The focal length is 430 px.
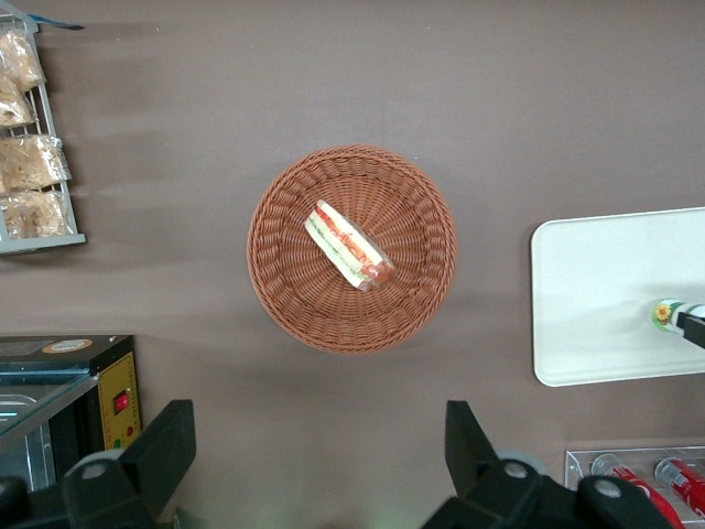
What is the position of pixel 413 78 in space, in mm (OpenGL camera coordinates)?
(80, 265, -588)

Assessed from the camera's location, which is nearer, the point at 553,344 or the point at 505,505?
the point at 505,505

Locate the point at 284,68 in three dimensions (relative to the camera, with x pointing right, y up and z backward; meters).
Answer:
(-0.097, 0.275, -0.582)

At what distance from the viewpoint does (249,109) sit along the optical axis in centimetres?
58.9

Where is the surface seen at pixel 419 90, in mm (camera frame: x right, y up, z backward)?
(88, 249, -591)

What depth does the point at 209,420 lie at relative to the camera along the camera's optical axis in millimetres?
663

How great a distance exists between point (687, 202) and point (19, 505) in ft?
2.559

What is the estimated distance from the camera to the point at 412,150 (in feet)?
1.982

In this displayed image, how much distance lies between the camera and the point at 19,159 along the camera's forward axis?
542 millimetres

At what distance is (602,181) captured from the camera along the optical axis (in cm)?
61.0

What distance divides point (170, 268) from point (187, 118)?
21.3 cm

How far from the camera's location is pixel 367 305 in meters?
0.619

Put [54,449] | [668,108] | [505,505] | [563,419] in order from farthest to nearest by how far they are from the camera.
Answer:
1. [563,419]
2. [668,108]
3. [54,449]
4. [505,505]

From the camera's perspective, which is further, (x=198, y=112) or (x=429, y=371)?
(x=429, y=371)

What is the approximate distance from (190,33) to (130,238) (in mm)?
294

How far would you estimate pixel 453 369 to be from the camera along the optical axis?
652mm

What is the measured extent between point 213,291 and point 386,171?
0.999 feet

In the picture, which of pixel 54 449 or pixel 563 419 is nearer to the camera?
pixel 54 449

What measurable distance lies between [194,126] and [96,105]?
134 mm

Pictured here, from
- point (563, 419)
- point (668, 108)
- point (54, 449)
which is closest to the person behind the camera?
point (54, 449)

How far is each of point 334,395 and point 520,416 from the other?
0.293 meters

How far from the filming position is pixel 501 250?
2.059ft

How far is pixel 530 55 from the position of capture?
0.585 m
